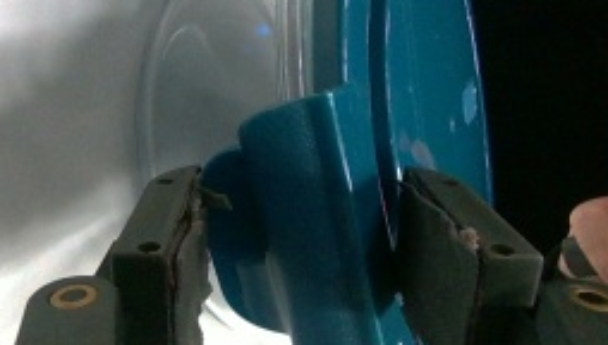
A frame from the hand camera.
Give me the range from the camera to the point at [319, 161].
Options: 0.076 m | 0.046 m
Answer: 0.076 m
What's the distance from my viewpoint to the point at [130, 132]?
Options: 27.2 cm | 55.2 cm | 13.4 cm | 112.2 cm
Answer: 13.4 cm
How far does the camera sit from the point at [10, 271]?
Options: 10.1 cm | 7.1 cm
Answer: 10.1 cm
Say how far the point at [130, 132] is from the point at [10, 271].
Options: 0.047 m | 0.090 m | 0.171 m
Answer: 0.047 m
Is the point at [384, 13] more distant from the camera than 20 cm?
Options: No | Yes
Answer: No
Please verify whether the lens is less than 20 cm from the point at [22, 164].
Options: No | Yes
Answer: Yes
